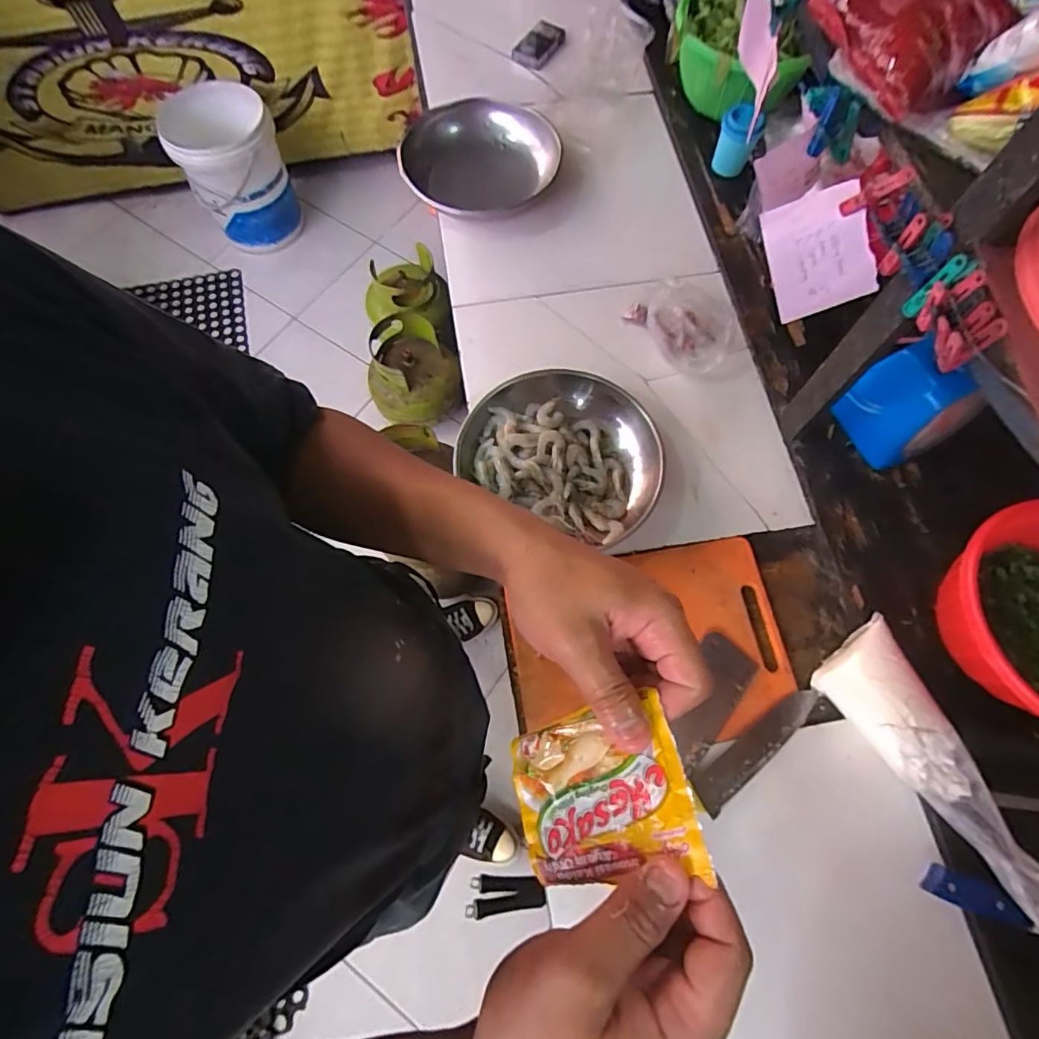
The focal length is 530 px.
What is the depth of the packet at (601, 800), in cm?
26.1
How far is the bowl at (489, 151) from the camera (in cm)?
84.0
